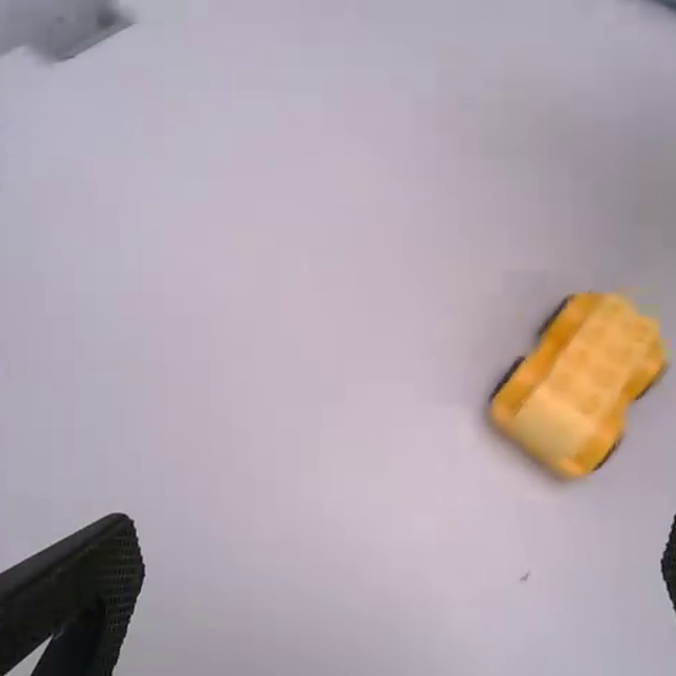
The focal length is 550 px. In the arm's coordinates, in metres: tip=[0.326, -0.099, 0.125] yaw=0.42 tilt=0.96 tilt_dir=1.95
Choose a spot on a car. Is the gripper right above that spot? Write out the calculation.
Car: at (564, 397)
Spot straight below the gripper: (382, 604)
Error right in the image ≈ 0.079 m
Error up in the image ≈ 0.081 m
Image right, in the arm's axes = (cos(yaw), sin(yaw)) = (cos(0.42), sin(0.42)) = (0.913, 0.408)
Image up, in the arm's axes = (-sin(yaw), cos(yaw)) = (-0.408, 0.913)
Move = error right * image right + error up * image up = 0.079 * (0.913, 0.408) + 0.081 * (-0.408, 0.913) = (0.039, 0.106) m
Goal = tip + move = (0.326, -0.099) + (0.039, 0.106) = (0.365, 0.007) m
Distance to move = sqrt(0.039^2 + 0.106^2) = 0.113 m
Lined up (within 0.02 m)? 0.113 >= 0.02, so no
